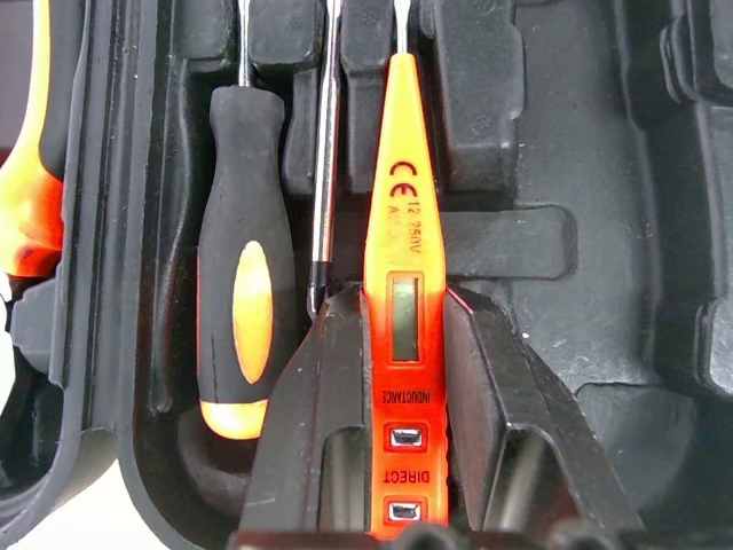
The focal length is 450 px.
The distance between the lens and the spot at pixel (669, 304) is 4.1 inches.
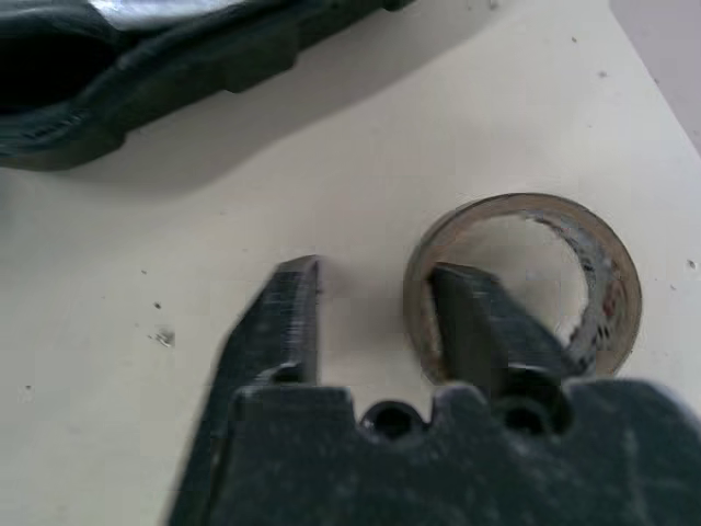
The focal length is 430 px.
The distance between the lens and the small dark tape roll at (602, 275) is 4.2 inches.
